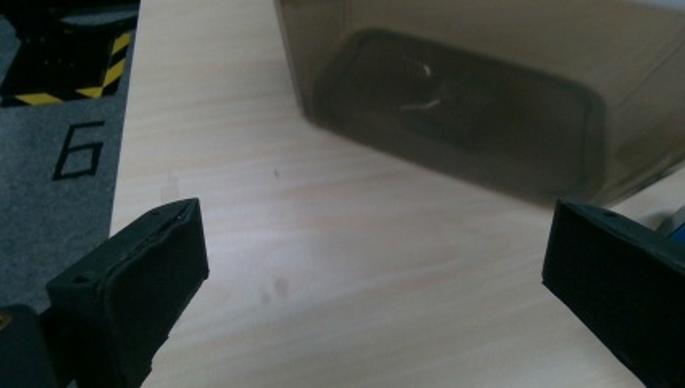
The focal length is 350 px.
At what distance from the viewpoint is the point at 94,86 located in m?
1.11

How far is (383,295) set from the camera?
16.8 centimetres

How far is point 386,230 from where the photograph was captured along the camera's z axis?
186 mm

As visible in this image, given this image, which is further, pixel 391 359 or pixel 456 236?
pixel 456 236

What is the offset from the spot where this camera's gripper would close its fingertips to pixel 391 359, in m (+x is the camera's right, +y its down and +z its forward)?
(0.012, 0.065, 0.039)

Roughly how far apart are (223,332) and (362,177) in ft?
0.35

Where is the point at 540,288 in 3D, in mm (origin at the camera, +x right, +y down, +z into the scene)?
(97, 46, 171)

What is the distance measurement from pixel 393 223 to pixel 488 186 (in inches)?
2.47

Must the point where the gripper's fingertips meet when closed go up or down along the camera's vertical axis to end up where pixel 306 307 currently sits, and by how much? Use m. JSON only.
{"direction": "down", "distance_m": 0.046}

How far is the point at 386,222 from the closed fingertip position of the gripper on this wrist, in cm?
7.7

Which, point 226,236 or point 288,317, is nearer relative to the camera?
point 288,317

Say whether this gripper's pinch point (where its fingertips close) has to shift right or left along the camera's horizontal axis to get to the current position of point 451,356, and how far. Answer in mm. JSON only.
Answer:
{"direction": "right", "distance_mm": 38}

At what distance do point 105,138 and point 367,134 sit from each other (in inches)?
41.31

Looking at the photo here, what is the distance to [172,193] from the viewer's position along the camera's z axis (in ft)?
0.64

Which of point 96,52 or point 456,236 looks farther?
point 96,52

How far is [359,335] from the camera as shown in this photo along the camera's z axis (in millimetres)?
157

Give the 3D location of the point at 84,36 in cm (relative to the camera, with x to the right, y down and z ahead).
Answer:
(-91.6, -56.2, 123.6)

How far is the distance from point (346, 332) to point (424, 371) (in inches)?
1.45

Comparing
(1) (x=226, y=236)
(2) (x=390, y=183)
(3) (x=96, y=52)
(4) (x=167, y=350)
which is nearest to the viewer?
(4) (x=167, y=350)

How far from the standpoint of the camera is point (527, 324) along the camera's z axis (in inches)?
6.36

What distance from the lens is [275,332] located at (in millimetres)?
157

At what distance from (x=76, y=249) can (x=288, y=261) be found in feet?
2.86

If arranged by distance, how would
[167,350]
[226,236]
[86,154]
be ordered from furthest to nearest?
[86,154] > [226,236] > [167,350]

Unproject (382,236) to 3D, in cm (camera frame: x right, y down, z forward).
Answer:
(2.1, 2.2, 18.4)

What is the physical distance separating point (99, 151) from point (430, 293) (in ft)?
3.58

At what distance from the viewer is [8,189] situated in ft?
2.93

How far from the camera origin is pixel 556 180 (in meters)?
0.19
